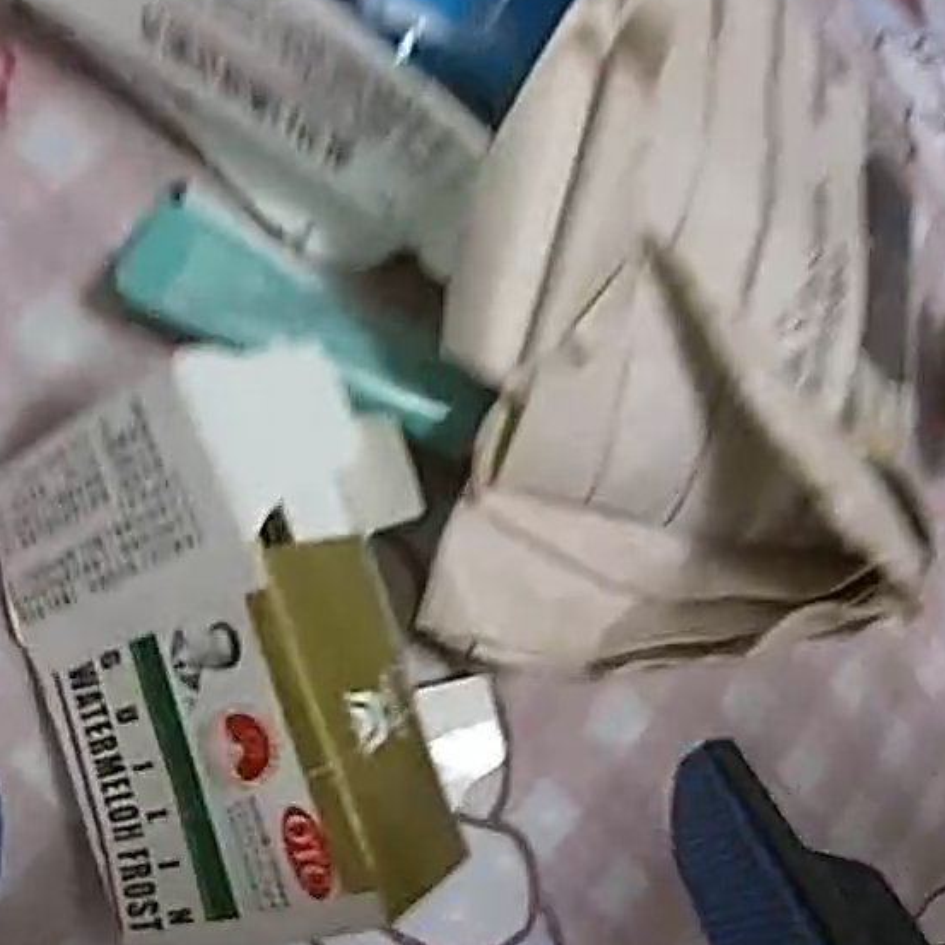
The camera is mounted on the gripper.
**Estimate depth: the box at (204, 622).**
Estimated at 132 millimeters.

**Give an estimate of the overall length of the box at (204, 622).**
It measures roughly 75 millimeters.

